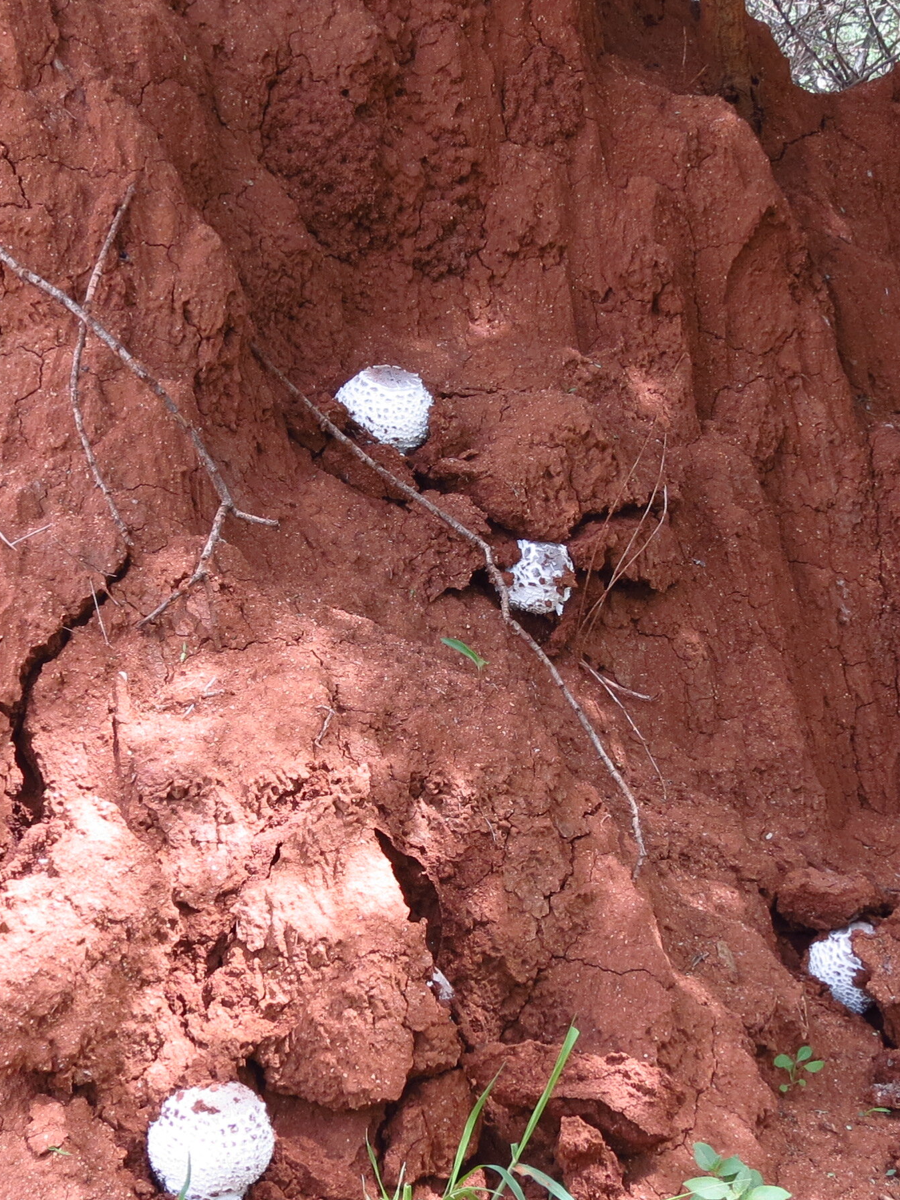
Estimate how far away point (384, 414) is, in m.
3.271
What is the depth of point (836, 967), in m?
3.152
